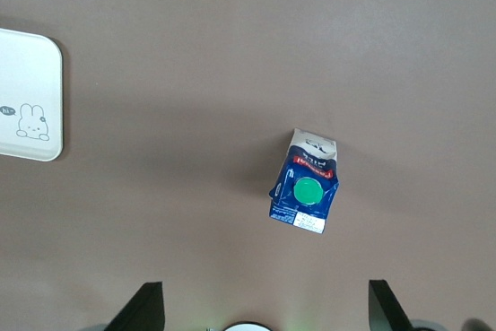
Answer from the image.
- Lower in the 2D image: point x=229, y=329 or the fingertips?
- Point x=229, y=329.
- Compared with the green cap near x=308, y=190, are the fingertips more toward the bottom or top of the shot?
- Bottom.
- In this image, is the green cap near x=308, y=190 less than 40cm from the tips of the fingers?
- Yep.
